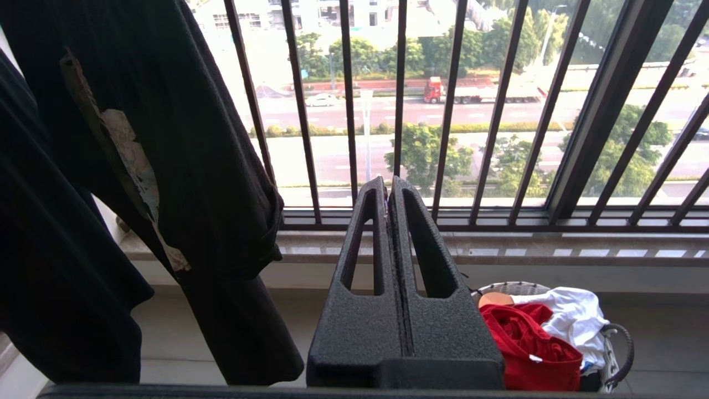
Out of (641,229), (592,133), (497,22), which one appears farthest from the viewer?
(641,229)

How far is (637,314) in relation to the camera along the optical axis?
1.30m

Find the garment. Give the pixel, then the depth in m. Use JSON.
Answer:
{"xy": [526, 347], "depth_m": 0.805}

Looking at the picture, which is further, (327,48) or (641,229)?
(641,229)

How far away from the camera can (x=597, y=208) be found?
1.17 metres

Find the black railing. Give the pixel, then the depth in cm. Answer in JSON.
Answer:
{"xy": [498, 111], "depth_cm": 95.9}

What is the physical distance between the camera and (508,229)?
1218mm

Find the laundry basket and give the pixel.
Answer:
(617, 354)

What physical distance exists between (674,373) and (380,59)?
1.35 meters

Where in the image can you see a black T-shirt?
(182,166)

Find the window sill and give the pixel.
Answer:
(554,244)

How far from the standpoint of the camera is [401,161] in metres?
1.11

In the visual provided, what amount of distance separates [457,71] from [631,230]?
834 millimetres

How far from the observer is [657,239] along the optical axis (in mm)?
1198

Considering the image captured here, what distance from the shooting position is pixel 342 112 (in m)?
1.00

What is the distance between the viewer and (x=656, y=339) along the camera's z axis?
1237 millimetres

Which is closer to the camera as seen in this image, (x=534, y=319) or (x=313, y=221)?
(x=534, y=319)

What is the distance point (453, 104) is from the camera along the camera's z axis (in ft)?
3.12

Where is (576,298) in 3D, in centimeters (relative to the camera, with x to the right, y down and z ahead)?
(58.3, 25.4, 95.5)

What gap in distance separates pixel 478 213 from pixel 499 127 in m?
0.34

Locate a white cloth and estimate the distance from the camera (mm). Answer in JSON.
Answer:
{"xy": [576, 321], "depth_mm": 916}

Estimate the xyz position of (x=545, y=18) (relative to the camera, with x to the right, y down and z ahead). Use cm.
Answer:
(42.8, -41.8, 81.9)

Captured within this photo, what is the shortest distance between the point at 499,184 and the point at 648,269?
0.59m
